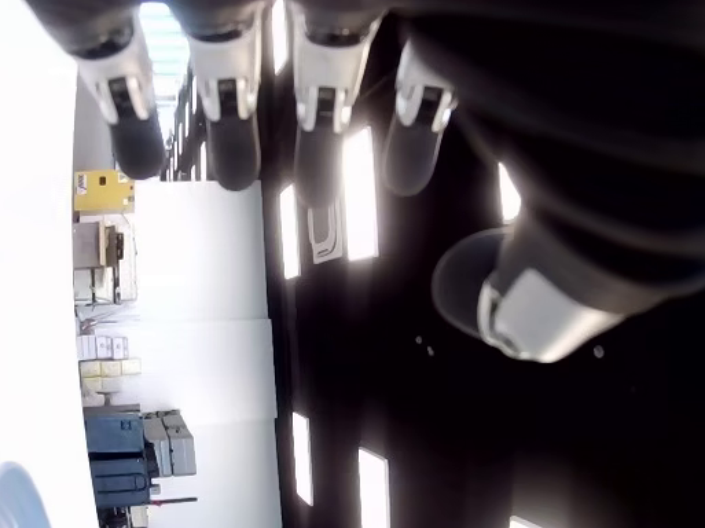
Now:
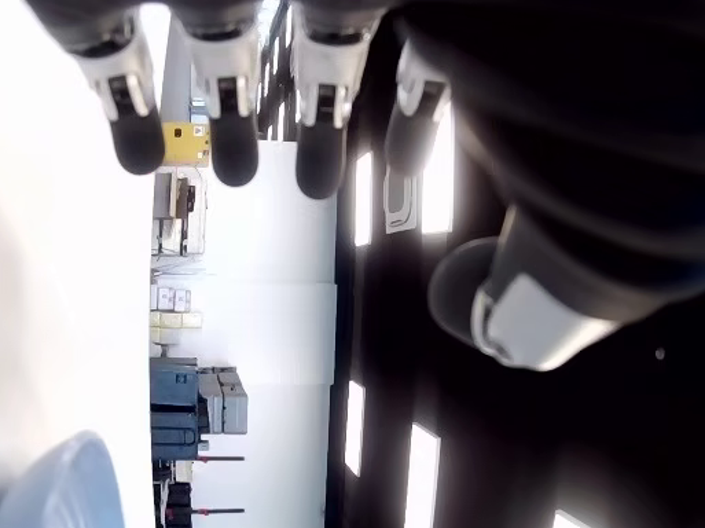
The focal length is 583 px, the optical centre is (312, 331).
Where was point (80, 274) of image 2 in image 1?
[4, 338]
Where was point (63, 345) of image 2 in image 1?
out of view
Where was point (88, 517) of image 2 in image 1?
out of view
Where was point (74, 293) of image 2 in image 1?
[1, 355]
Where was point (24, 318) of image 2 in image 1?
out of view
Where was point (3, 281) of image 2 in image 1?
out of view
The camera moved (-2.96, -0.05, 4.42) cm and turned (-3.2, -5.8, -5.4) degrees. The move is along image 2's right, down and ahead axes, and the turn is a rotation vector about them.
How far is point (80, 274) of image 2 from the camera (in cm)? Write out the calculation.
In image 1: (4, 338)
Lens distortion: too large to triangulate
Estimated depth ≈ 23.6 cm
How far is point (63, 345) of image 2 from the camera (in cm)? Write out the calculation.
In image 1: out of view, so can't triangulate
Estimated depth ≈ 20.7 cm
